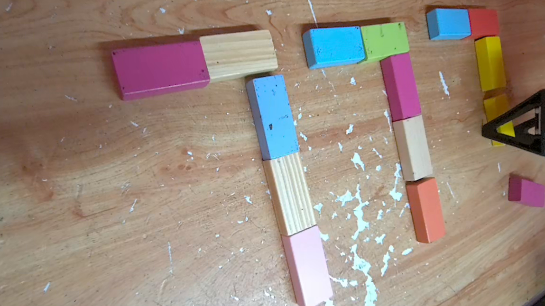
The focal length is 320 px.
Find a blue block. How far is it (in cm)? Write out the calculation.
Pixel: (269, 101)
Endpoints: (254, 121), (291, 112)
Size in pixels = sqrt((291 - 254)**2 + (121 - 112)**2) = 38 px
True size ~ 3.1 cm
Distance from the camera = focal length * true size / size in pixels = 320 * 3.1 / 38 = 26.1 cm
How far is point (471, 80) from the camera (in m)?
0.39
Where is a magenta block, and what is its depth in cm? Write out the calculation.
Pixel: (155, 69)
Endpoints: (117, 76), (204, 60)
Size in pixels = sqrt((204 - 117)**2 + (76 - 60)**2) = 88 px
True size ~ 5.9 cm
Distance from the camera = focal length * true size / size in pixels = 320 * 5.9 / 88 = 21.5 cm
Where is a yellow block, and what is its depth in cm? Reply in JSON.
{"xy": [490, 63], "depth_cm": 39.3}
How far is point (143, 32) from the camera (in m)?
0.23
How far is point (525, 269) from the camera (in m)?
0.43
